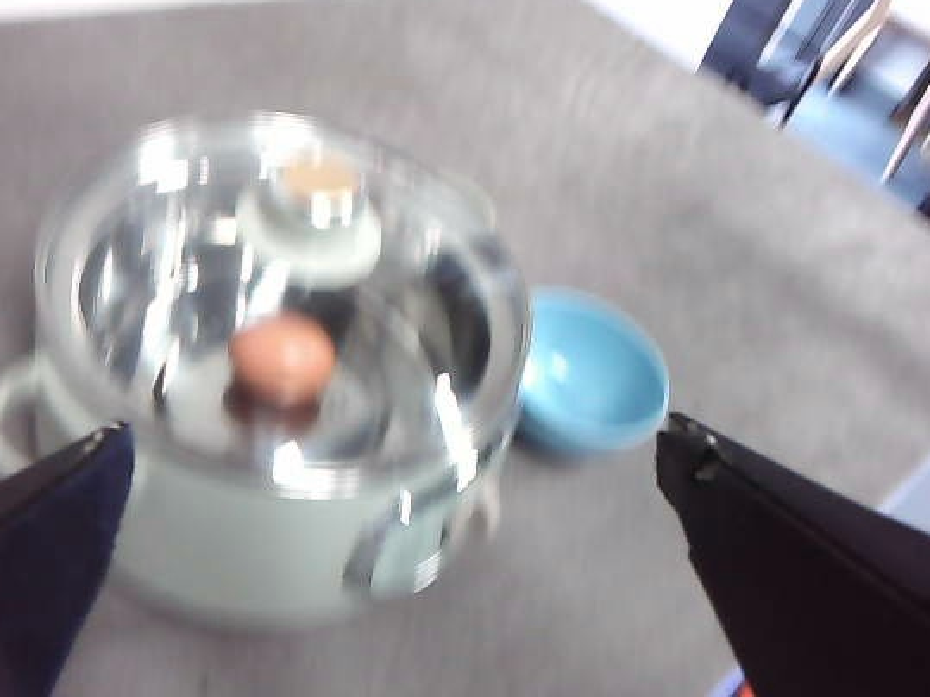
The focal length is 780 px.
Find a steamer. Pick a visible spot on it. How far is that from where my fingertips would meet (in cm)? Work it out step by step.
Where the fingertips would meet: at (398, 442), depth: about 13.3 cm
Steamer: at (268, 544), depth: about 33.1 cm
Ahead = object depth - fingertip depth = 33.1 - 13.3 = 19.8 cm
Right of the fingertips: about -5.5 cm
Down from the fingertips: about 8.3 cm
Distance = sqrt(ahead^2 + right^2 + down^2) = sqrt(19.8^2 + (-5.5)^2 + 8.3^2) = 22.2 cm
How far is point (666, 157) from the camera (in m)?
0.84
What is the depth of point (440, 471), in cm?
33.9
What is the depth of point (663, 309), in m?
0.66
